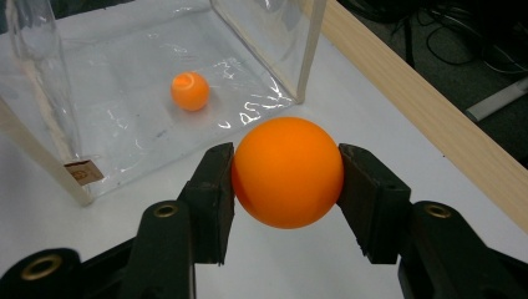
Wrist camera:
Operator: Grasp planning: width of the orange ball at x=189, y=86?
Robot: About 3.7cm.
